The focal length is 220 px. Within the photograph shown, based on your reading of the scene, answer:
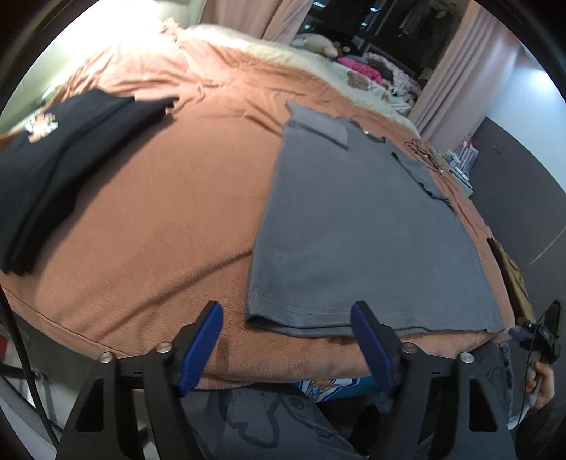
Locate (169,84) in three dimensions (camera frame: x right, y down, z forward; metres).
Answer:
(-0.302, -0.427, 0.400)

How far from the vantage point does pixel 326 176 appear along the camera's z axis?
0.991 feet

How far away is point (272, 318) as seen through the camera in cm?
13.5

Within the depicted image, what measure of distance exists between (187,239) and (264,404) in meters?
0.138

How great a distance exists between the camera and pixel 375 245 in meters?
0.236

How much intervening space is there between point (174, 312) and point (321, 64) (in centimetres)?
138.4

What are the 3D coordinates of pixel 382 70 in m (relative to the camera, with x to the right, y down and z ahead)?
(0.816, -1.455, 1.236)

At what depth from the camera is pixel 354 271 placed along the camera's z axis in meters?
0.198

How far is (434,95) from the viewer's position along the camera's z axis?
1.089m

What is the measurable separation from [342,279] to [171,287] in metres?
0.138

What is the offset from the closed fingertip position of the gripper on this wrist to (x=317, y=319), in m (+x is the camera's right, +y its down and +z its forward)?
(0.024, 0.019, 0.021)

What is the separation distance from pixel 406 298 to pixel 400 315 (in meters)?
0.026

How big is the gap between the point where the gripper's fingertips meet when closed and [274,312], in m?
0.014

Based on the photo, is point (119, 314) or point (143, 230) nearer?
point (119, 314)

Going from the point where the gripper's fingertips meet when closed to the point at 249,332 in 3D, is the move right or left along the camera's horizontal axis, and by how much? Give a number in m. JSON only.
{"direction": "left", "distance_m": 0.022}

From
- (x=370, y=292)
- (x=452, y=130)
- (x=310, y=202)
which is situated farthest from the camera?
(x=452, y=130)

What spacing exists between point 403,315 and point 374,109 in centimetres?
111.4

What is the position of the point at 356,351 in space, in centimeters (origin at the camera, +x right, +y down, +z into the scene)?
(5.6, 8.2, 14.9)

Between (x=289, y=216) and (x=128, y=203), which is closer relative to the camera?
(x=128, y=203)

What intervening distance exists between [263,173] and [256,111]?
249 mm

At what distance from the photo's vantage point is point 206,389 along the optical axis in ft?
0.368

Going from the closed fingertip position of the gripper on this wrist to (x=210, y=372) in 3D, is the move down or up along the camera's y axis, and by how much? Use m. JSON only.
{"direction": "down", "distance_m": 0.042}

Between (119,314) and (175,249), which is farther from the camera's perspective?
(175,249)

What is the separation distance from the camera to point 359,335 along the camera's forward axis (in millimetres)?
93

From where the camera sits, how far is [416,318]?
181mm

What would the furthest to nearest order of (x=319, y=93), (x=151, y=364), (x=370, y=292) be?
(x=319, y=93), (x=370, y=292), (x=151, y=364)

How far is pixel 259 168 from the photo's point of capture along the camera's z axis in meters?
0.271
